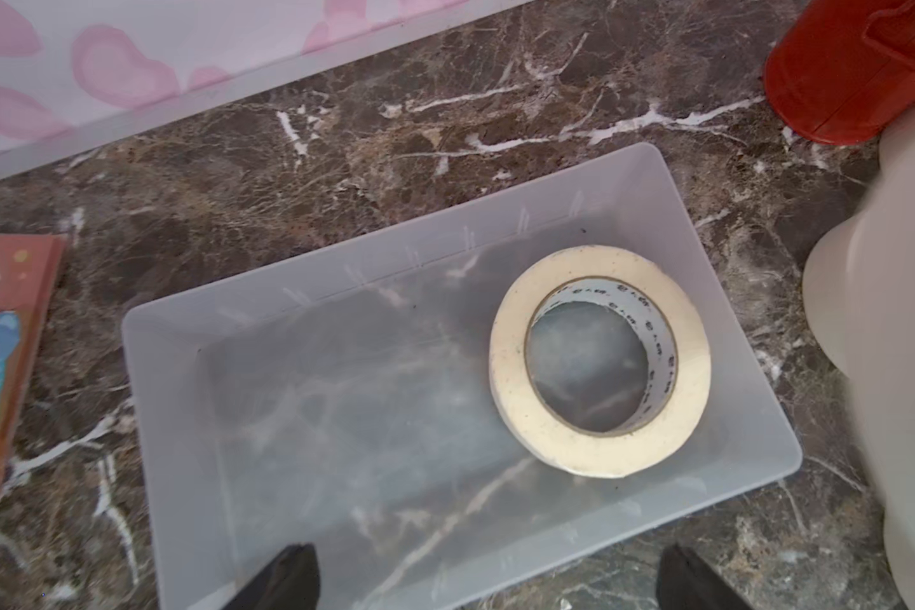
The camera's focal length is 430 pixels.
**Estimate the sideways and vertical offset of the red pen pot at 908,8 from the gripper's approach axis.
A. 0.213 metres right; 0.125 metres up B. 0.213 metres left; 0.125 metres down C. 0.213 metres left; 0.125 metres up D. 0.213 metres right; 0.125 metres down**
A.

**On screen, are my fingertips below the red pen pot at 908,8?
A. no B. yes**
B.

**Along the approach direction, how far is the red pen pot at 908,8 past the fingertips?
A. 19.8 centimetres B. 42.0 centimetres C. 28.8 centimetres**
A.

